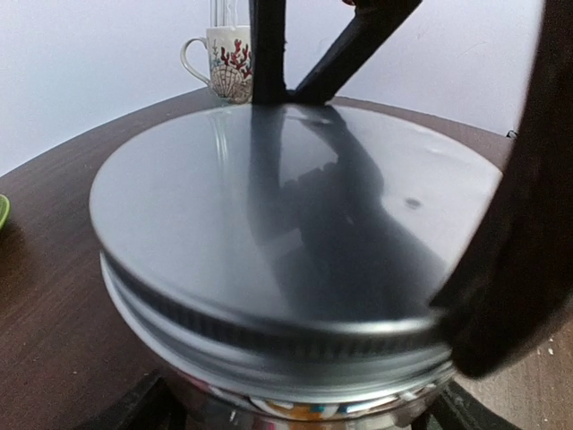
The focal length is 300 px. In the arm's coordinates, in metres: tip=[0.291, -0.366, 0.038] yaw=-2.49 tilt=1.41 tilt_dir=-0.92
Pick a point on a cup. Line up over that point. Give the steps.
Cup: pixel (227, 44)
Going straight down, the gripper lands at: (295, 409)
Error right in the image ≈ -0.101 m
Error up in the image ≈ 0.399 m
Image right, in the arm's axes = (cos(yaw), sin(yaw)) = (cos(-2.49), sin(-2.49)) = (-0.795, -0.606)
Image up, in the arm's axes = (-sin(yaw), cos(yaw)) = (0.606, -0.795)
Move = error right × image right + error up × image up = -0.101 × (-0.795, -0.606) + 0.399 × (0.606, -0.795) = (0.322, -0.256) m
Goal = tip + move = (0.291, -0.366) + (0.322, -0.256) = (0.613, -0.622) m
Length of the move = √(0.322² + (-0.256)²) = 0.411 m
Lined up to begin with (within 0.02 m)? 0.411 ≥ 0.02, so no
